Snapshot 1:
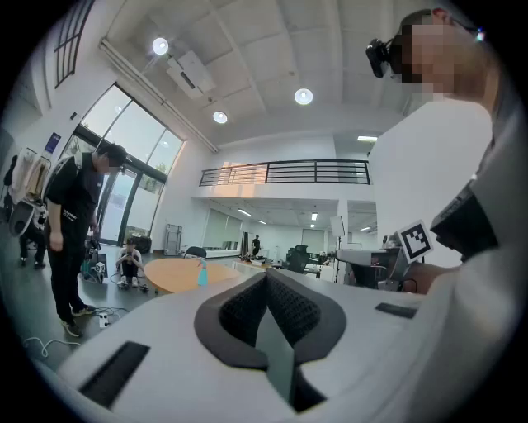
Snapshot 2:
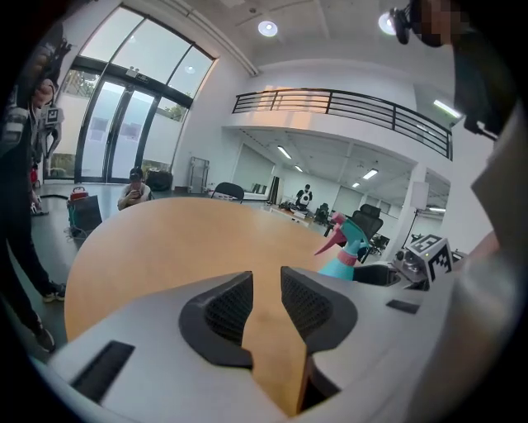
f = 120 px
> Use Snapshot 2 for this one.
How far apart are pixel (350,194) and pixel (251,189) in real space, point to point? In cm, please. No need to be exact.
My estimate is 519 cm.
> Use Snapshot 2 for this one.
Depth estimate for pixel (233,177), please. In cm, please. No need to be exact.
Its depth is about 502 cm.
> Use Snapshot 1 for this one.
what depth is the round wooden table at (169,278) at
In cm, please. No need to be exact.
It's about 75 cm away.
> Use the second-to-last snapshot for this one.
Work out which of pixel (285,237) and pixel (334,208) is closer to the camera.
Pixel (334,208), I think.
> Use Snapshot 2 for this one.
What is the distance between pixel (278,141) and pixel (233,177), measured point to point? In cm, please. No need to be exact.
They're about 230 cm apart.
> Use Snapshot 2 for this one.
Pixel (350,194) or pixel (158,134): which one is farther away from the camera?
Pixel (350,194) is further.
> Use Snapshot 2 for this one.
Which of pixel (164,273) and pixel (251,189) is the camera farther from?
Pixel (251,189), it's more distant.
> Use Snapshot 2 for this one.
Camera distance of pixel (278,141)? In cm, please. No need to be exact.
About 403 cm from the camera.
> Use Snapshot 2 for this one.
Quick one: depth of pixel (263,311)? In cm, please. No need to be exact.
Close to 18 cm.
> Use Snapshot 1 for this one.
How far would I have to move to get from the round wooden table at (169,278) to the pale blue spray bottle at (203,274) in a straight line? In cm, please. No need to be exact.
I get 28 cm.
